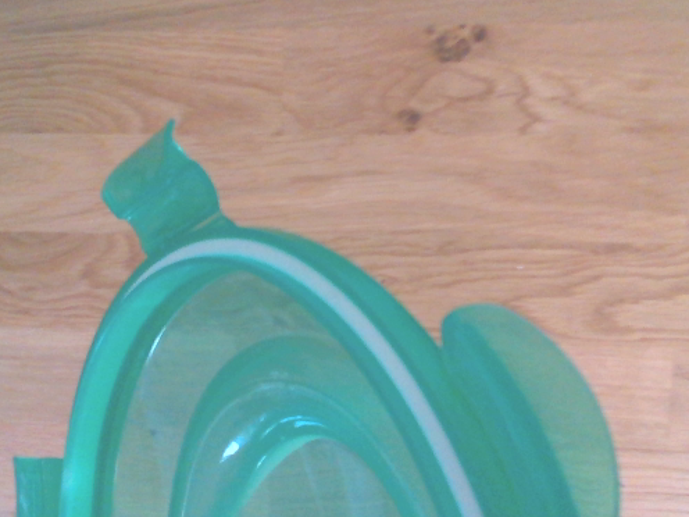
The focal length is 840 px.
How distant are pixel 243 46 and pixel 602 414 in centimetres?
25.9

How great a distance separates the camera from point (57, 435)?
1.489ft

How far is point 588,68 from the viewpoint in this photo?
40.9cm

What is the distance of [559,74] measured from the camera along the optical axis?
0.411 m

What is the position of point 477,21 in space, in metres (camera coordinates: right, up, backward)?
(0.064, 0.114, -0.411)

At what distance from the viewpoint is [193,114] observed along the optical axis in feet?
1.421

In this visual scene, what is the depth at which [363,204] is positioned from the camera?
1.402 feet

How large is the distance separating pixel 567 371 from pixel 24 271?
288 mm

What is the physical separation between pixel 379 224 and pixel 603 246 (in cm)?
11.1

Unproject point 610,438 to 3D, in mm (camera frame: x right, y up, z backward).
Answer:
(134, -91, -427)

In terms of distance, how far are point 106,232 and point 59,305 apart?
1.85 inches

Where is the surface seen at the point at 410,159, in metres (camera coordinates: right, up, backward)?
(0.033, 0.050, -0.423)

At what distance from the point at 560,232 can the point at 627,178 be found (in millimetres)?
40

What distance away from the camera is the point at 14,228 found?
448 millimetres

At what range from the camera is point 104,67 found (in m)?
0.437

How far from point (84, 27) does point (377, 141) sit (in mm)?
162

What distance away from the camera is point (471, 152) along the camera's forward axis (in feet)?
1.378

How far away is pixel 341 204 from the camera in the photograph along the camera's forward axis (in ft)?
1.406
